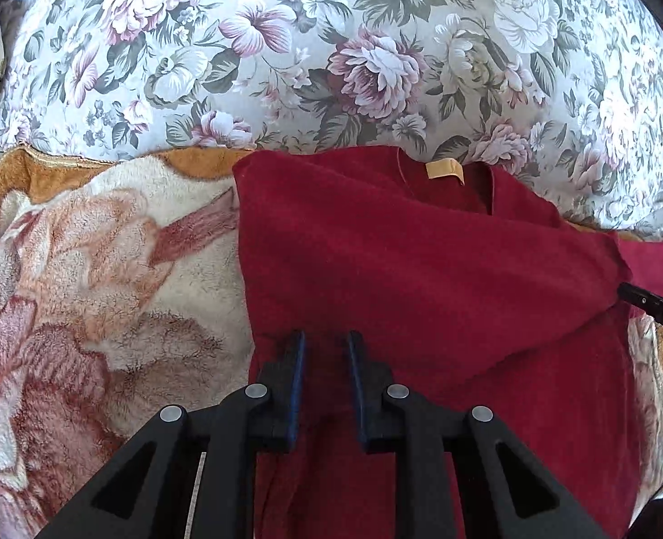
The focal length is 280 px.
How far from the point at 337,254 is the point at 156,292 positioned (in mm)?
108

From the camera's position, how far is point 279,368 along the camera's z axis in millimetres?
88

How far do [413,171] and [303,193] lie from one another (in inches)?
5.01

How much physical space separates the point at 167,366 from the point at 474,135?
0.31 metres

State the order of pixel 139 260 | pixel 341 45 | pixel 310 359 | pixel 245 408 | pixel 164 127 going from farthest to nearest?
pixel 164 127 → pixel 341 45 → pixel 139 260 → pixel 310 359 → pixel 245 408

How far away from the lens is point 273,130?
0.22 metres

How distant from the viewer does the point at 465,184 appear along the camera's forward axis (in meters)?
0.24

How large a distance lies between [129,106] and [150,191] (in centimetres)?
10.9

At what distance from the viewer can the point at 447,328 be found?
0.405ft

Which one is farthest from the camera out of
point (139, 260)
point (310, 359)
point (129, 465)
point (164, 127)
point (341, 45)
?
point (164, 127)

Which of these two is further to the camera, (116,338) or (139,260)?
(139,260)

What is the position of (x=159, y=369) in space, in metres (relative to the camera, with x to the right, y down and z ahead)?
(-0.088, 0.051, 0.117)

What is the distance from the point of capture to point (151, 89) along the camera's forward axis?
17.8 centimetres

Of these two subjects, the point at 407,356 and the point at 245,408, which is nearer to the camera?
the point at 245,408

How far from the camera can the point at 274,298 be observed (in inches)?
4.99

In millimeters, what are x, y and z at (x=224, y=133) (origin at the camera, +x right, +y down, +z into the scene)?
(-98, -126, 221)

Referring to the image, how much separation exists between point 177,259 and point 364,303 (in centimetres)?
11.8

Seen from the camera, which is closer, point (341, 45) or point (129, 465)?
point (129, 465)

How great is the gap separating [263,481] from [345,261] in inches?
4.14

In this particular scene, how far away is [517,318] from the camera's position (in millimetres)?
133

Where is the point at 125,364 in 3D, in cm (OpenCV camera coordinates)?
(-11.0, 5.0, 11.2)

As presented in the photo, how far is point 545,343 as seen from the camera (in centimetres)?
13.4

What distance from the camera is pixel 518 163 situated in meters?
0.24
